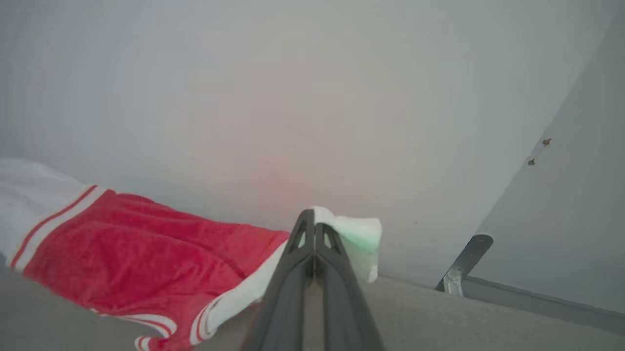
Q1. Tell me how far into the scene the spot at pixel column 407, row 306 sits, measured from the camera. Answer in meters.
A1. 0.305 m.

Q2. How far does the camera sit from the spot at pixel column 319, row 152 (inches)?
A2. 15.1 in.

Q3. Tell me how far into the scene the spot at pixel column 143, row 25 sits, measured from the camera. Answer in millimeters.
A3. 315 mm.

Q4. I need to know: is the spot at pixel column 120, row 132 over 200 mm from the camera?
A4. Yes.

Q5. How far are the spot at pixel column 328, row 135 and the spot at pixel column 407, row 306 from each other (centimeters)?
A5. 25.2 cm.

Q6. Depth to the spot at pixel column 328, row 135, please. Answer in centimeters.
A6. 36.3 cm.

